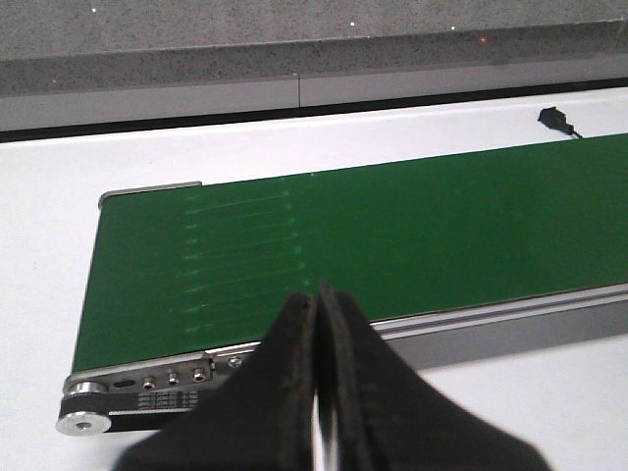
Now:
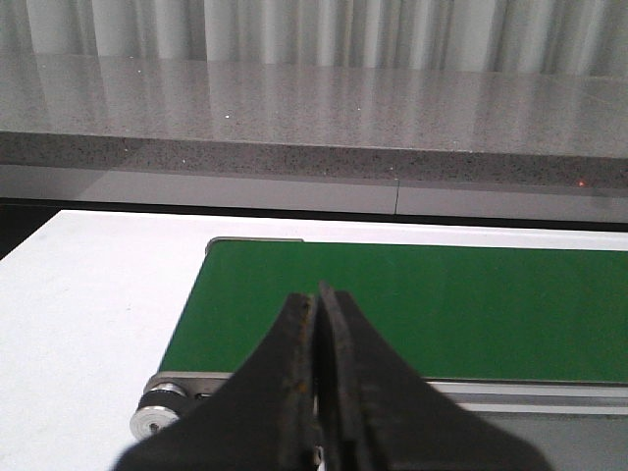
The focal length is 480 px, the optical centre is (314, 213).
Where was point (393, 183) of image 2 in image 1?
[293, 77]
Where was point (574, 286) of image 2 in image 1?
[459, 197]
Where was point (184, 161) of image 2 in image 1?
[55, 81]
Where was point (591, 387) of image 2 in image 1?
[464, 308]
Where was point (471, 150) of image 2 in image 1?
[369, 35]
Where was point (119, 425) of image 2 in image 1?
[54, 397]
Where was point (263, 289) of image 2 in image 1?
[166, 253]
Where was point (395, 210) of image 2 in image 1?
[299, 103]
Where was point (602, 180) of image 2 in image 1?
[498, 50]
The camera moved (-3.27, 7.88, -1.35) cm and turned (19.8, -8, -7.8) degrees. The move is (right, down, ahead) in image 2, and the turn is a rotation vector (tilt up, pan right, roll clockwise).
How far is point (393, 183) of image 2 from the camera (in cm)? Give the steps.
Match in image 1: (293, 77)
Lens distortion: small
With the camera's turn undone = (293, 77) rotated by (-19.8, 8, 7.8) degrees = (367, 249)
Disparity in y = 249 - 183 = 66 px
Pixels from centre = 249 - 213 = 36 px
Depth = (focal length * move down - pixels from centre * move ahead) / disparity = (480 * 7.88 - 36 * (-1.35)) / 66 = (3782.4 - (-48.6)) / 66 = 3831 / 66 = 58.0 cm
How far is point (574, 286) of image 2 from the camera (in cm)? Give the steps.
Match in image 1: (459, 197)
Lens distortion: small
With the camera's turn undone = (459, 197) rotated by (-19.8, 8, 7.8) degrees = (536, 400)
Disparity in y = 400 - 286 = 114 px
Pixels from centre = 400 - 213 = 187 px
Depth = (focal length * move down - pixels from centre * move ahead) / disparity = (480 * 7.88 - 187 * (-1.35)) / 114 = (3782.4 - (-252.45)) / 114 = 4034.85 / 114 = 35.4 cm
